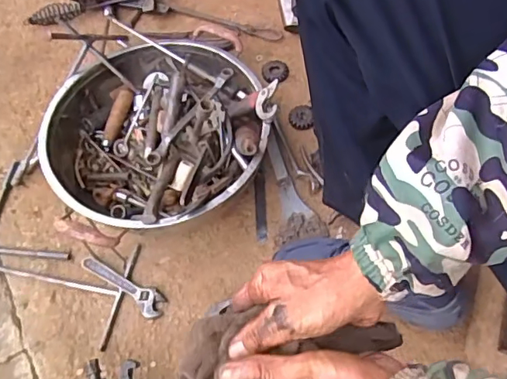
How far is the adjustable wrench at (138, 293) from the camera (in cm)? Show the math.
Opposite edges: (90, 256), (161, 315)
True size parallel to the image plane ≈ 13.8 cm
Apparent size = √((161 − 90)² + (315 − 256)²) = 92 px
Focal length ≈ 520 px
Depth = focal length × true size / apparent size = 520 × 13.8 / 92 = 78.0 cm
